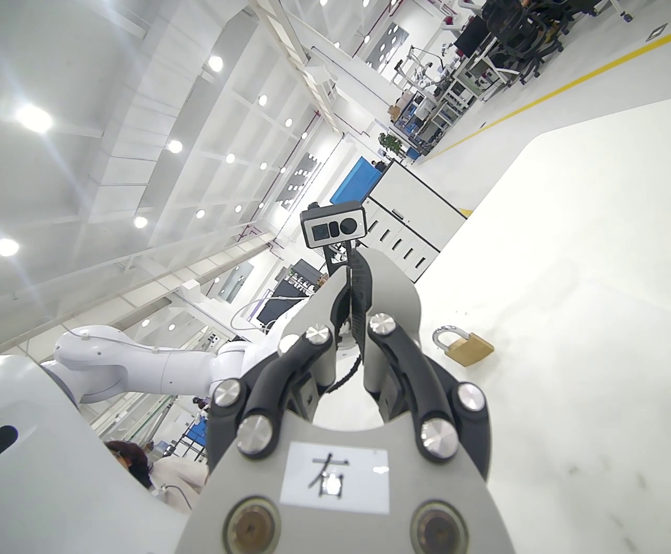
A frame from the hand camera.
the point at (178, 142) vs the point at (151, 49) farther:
the point at (178, 142)
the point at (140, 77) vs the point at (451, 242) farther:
the point at (140, 77)
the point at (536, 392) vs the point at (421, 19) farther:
the point at (421, 19)
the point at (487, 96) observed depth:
4.24 metres
